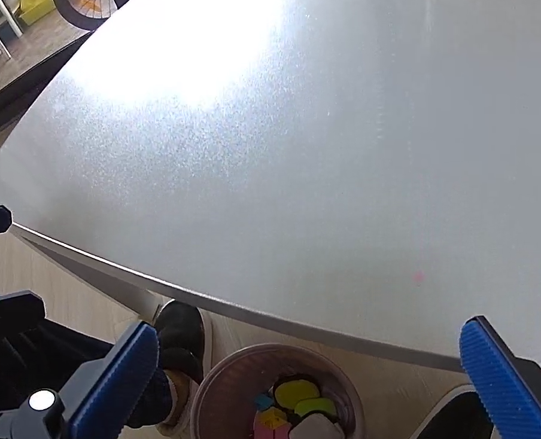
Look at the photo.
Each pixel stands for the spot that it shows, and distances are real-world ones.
The spot at (243, 428) and the spot at (386, 392) sit about 24.8 centimetres from each other.
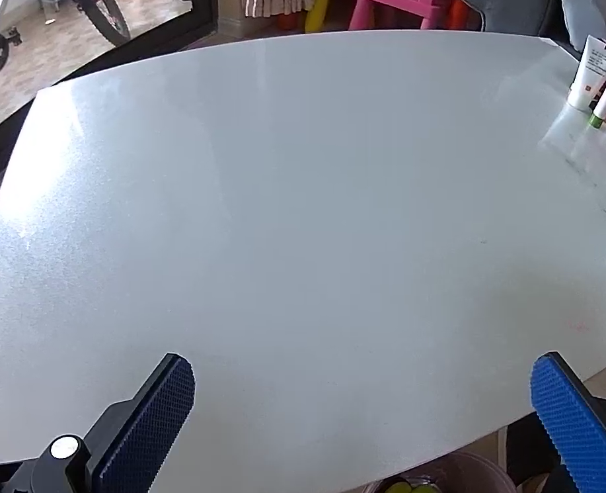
The spot at (258, 58) and the spot at (67, 188) sit about 28.7 centimetres from each other.
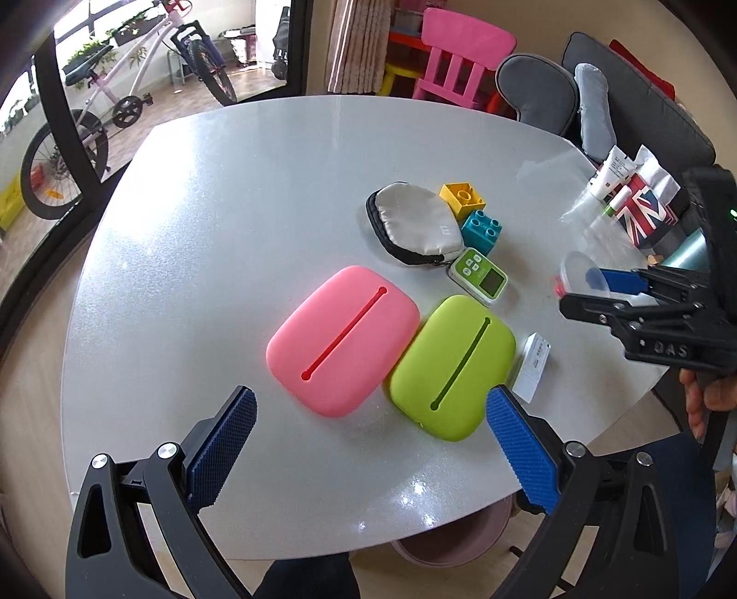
The spot at (369, 310) and the spot at (437, 457) sit about 10.4 centimetres from each other.
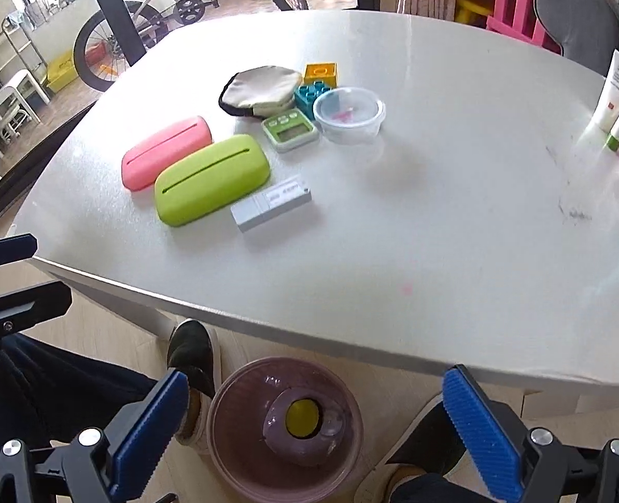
The spot at (129, 371) and the spot at (287, 171) sit about 36.2 centimetres from each other.
